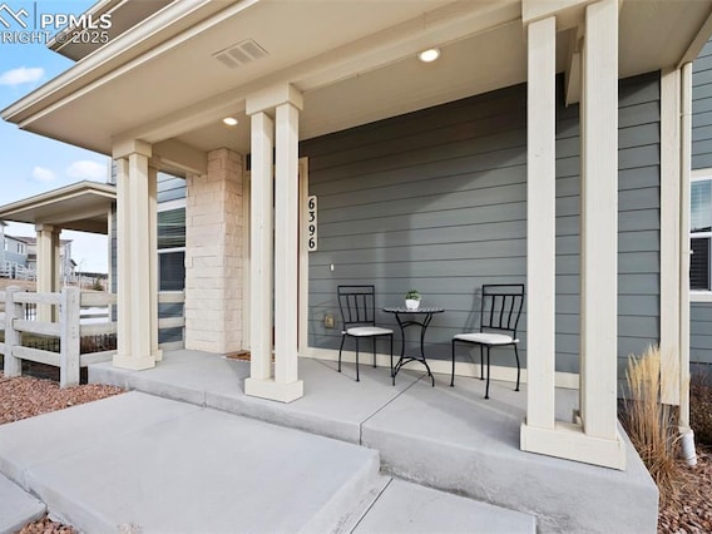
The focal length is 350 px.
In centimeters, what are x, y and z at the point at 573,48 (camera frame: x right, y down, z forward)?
(141, -142, 228)

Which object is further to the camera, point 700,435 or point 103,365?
point 103,365

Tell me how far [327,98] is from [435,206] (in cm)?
139

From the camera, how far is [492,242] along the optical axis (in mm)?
3090

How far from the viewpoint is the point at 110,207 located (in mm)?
6309

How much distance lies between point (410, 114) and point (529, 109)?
72.3 inches

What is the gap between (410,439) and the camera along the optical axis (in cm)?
190

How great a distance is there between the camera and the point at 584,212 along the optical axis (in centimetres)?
171

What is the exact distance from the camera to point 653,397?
80.2 inches

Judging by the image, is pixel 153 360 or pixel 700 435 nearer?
pixel 700 435

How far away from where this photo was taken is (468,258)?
3187 millimetres

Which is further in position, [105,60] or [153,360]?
[153,360]

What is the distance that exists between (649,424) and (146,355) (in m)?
4.08

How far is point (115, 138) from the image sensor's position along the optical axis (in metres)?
3.63

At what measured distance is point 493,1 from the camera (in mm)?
1881

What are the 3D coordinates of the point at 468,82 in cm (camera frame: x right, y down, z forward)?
(93, -154, 293)

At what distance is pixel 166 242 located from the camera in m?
5.39

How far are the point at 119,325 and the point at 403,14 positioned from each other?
12.1 ft

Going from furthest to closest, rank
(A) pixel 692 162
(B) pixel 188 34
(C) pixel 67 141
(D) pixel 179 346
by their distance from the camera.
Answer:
(D) pixel 179 346, (C) pixel 67 141, (A) pixel 692 162, (B) pixel 188 34

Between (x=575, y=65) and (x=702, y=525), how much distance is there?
2748 mm

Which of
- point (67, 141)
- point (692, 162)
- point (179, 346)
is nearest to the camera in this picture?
point (692, 162)

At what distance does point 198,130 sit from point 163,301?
7.11 feet

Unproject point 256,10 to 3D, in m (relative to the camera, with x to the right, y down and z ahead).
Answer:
(-0.57, -1.46, 2.00)
